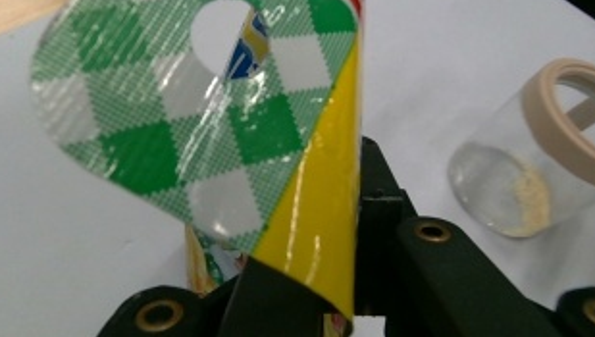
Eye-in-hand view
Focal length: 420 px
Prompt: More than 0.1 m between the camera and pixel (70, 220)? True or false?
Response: true

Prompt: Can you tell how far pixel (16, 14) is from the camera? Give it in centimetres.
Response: 29.6 cm

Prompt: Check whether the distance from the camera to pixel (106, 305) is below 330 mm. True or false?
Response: true

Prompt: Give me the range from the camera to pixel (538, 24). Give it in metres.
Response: 0.434 m

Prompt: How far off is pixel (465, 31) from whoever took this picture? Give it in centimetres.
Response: 39.3 cm

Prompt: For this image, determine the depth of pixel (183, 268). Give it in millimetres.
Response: 220 mm

